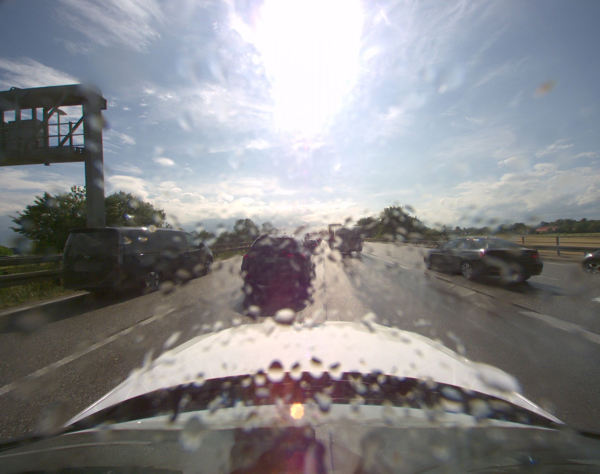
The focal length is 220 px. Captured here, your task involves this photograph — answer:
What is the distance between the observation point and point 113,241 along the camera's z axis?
5.67 meters

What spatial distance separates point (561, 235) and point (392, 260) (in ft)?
33.9

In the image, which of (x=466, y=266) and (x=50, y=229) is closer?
(x=466, y=266)

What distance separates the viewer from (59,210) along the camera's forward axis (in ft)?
96.3

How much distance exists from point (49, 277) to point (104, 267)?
281cm

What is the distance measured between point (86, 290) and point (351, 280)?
7.25 m

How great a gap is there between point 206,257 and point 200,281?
1.59 m

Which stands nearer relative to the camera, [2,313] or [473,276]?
[2,313]

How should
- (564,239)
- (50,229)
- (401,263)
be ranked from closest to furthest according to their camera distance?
1. (401,263)
2. (564,239)
3. (50,229)

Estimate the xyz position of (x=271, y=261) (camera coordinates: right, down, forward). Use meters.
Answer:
(-0.81, 0.63, 5.66)

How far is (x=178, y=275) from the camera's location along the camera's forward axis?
26.2 ft

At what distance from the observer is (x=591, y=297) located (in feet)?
16.8

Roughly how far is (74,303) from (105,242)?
168 centimetres

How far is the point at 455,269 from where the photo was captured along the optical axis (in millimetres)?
8321

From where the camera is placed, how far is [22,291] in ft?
21.1

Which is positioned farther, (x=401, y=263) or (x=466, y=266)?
(x=401, y=263)

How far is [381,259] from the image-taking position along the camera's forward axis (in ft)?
46.6

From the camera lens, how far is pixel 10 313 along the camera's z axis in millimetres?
4999

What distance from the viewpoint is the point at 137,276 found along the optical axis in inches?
242

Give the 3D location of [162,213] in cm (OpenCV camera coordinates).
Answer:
(-2840, -438, 4493)

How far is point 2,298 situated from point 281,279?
23.9ft

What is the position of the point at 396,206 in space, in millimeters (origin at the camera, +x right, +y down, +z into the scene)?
(23686, -7481, 57693)

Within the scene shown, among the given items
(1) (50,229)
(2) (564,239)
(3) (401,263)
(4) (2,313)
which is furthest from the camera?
(1) (50,229)
